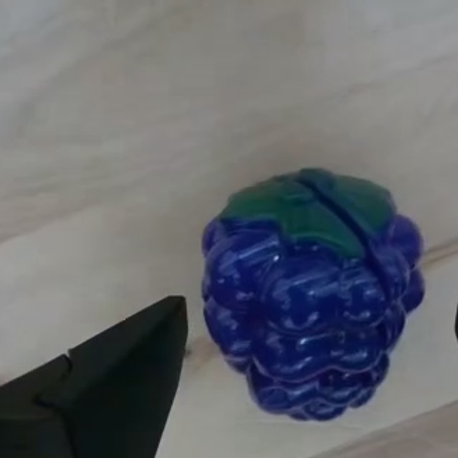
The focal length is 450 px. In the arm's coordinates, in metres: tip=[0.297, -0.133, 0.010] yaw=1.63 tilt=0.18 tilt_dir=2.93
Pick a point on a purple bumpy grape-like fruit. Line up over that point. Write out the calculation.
Purple bumpy grape-like fruit: at (313, 280)
Spot straight below the gripper: (326, 319)
Error right in the image ≈ -0.006 m
Error up in the image ≈ 0.017 m
Image right, in the arm's axes = (cos(yaw), sin(yaw)) = (cos(1.63), sin(1.63)) = (-0.059, 0.998)
Image up, in the arm's axes = (-sin(yaw), cos(yaw)) = (-0.998, -0.059)
Move = error right · image right + error up · image up = -0.006 · (-0.059, 0.998) + 0.017 · (-0.998, -0.059) = (-0.017, -0.007) m
New position = tip + move = (0.297, -0.133) + (-0.017, -0.007) = (0.280, -0.140) m
Distance to move = √((-0.017)² + (-0.007)²) = 0.018 m
Lined up to begin with (within 0.02 m)? 0.018 < 0.02, so yes
